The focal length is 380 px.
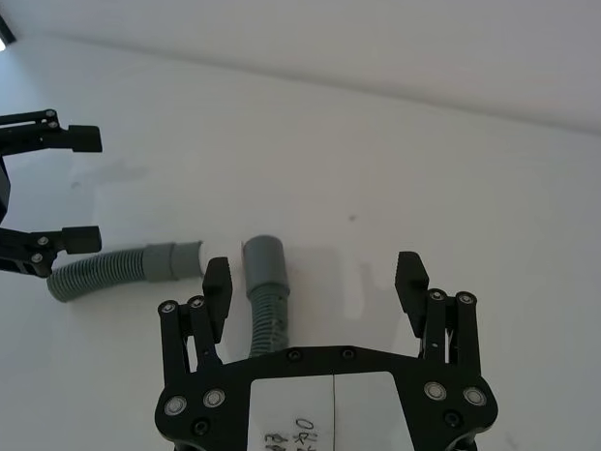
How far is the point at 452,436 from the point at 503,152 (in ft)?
1.25

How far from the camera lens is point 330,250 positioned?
34.2cm

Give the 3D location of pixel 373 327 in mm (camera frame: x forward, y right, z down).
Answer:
(286, 55, 77)

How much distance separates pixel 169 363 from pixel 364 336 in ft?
0.59

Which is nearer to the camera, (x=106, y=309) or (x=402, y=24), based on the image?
(x=106, y=309)

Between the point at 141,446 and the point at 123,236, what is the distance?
0.18 meters

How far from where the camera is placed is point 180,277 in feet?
0.97

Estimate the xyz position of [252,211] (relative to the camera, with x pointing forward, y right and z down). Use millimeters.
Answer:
(369, -47, -14)

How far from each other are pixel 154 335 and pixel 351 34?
14.79 inches

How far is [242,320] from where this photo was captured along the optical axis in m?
0.29

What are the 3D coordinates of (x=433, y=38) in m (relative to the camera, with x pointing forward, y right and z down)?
(0.406, 0.142, -0.201)

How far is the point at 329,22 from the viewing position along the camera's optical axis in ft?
1.42

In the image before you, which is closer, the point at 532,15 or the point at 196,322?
the point at 196,322

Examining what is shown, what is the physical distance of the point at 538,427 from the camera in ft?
0.76

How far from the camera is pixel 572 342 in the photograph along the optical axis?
0.872 ft

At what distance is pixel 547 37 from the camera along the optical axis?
367mm

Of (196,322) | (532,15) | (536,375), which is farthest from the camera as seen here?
(532,15)

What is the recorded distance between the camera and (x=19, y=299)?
0.30 metres

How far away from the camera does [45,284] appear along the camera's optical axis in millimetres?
309

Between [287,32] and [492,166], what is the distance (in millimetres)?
285

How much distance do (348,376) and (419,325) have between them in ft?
0.17

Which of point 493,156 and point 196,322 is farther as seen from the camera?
point 493,156

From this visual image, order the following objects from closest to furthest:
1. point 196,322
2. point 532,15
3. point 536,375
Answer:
point 196,322
point 536,375
point 532,15
